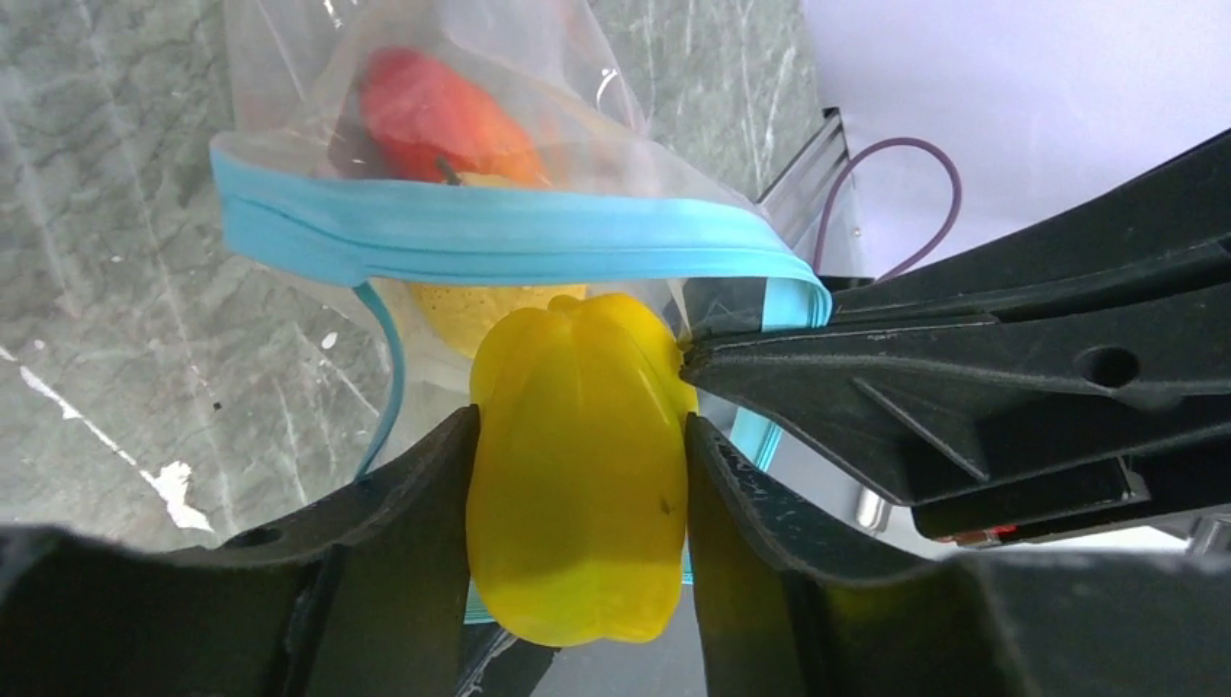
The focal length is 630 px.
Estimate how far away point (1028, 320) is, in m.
0.128
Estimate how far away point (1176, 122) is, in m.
0.480
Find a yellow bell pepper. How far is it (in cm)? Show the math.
Pixel: (582, 398)
Opposite edges: (576, 643), (587, 300)
Span in pixels = sqrt((587 - 576)^2 + (643 - 300)^2) = 343 px
True span: about 7.2 cm
Depth = focal length * true span / span in pixels = 630 * 7.2 / 343 = 13.2 cm
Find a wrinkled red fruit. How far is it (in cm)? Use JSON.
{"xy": [408, 86], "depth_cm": 27.1}
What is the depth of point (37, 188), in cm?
20.2
